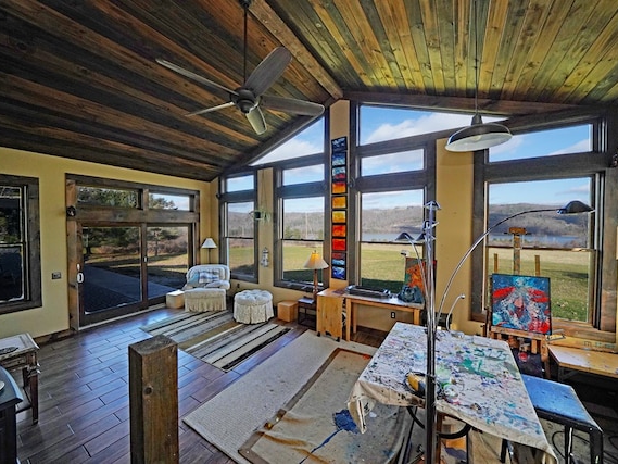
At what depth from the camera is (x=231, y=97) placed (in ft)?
7.64

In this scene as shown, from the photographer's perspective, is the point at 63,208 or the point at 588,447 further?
the point at 63,208

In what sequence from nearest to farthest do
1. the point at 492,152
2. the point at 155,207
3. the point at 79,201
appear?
the point at 492,152 < the point at 79,201 < the point at 155,207

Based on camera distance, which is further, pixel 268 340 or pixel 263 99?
pixel 268 340

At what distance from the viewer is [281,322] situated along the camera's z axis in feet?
15.5

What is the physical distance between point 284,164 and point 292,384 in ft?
12.8

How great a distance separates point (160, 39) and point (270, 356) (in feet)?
12.9

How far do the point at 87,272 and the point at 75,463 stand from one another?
3.41 meters

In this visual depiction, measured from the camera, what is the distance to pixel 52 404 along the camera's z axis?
2.46 metres

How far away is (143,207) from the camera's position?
16.6 feet

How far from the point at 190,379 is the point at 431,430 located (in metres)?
2.58

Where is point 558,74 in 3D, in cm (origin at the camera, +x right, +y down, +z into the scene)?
(243, -153, 262)

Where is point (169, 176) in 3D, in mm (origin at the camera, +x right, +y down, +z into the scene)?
(-3009, -1192, 5515)

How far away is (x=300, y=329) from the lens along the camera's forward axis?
4391 millimetres

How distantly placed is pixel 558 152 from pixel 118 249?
692 cm

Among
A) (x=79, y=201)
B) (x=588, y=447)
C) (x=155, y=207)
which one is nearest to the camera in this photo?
(x=588, y=447)

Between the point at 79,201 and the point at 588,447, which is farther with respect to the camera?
the point at 79,201

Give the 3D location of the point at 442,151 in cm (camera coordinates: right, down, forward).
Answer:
(191, -116, 382)

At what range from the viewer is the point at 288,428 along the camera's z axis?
2.26 metres

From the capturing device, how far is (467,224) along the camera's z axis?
3.69 metres

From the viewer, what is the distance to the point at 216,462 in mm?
1930

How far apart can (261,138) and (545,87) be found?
14.0 ft

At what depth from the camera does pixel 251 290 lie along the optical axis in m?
5.42
